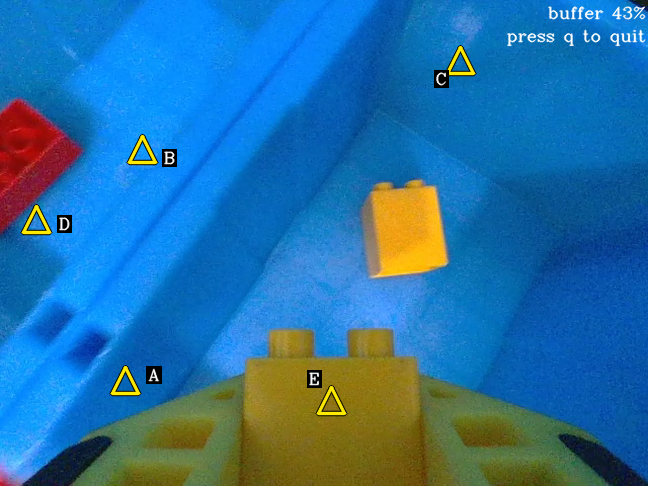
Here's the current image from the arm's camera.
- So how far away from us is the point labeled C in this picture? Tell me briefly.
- Roughly 16.3 cm.
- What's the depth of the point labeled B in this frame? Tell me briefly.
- 21.9 cm, roughly.
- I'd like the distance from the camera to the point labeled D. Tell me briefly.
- About 20.9 cm.
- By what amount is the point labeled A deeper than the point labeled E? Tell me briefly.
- Something like 4.9 cm.
